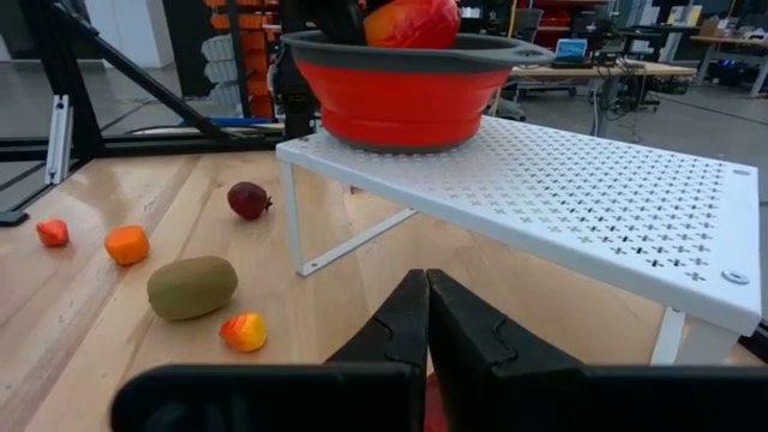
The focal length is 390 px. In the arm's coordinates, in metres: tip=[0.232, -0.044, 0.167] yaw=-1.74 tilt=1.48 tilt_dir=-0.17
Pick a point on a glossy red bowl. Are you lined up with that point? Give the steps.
Glossy red bowl: pixel (403, 97)
Going straight down, the gripper lands: below the image
Offset right in the image ≈ 0.000 m
Offset up in the image ≈ 0.173 m
Image right, in the arm's axes = (cos(yaw), sin(yaw)) = (cos(-1.74), sin(-1.74)) = (-0.168, -0.986)
Image up, in the arm's axes = (-sin(yaw), cos(yaw)) = (0.986, -0.168)
Move = offset right × image right + offset up × image up = 0.000 × (-0.168, -0.986) + 0.173 × (0.986, -0.168) = (0.171, -0.029) m
New position = tip + move = (0.232, -0.044) + (0.171, -0.029) = (0.403, -0.073) m
Distance to move = √(0.171² + (-0.029)²) = 0.173 m
Lined up (within 0.02 m)? 0.173 ≥ 0.02, so no
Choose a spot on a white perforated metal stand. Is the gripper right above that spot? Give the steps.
White perforated metal stand: pixel (636, 214)
Going straight down, the gripper lands: below the image
Offset right in the image ≈ 0.134 m
Offset up in the image ≈ 0.113 m
Image right, in the arm's axes = (cos(yaw), sin(yaw)) = (cos(-1.74), sin(-1.74)) = (-0.168, -0.986)
Image up, in the arm's axes = (-sin(yaw), cos(yaw)) = (0.986, -0.168)
Move = offset right × image right + offset up × image up = 0.134 × (-0.168, -0.986) + 0.113 × (0.986, -0.168) = (0.089, -0.151) m
New position = tip + move = (0.232, -0.044) + (0.089, -0.151) = (0.321, -0.195) m
Distance to move = √(0.089² + (-0.151)²) = 0.175 m
Lined up (within 0.02 m)? 0.175 ≥ 0.02, so no
